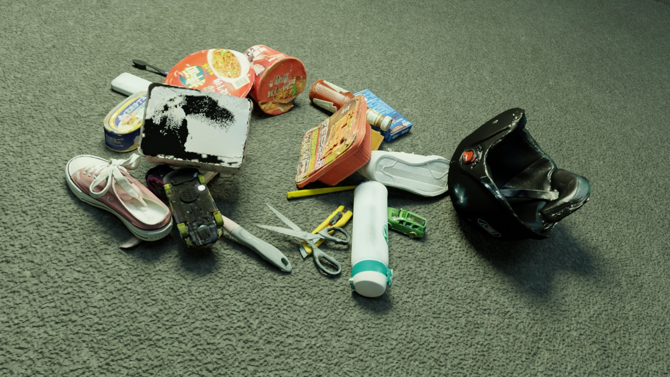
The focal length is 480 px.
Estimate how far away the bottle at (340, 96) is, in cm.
112.2
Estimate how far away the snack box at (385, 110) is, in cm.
116.9
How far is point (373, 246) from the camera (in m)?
0.83
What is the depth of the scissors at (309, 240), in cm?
83.9
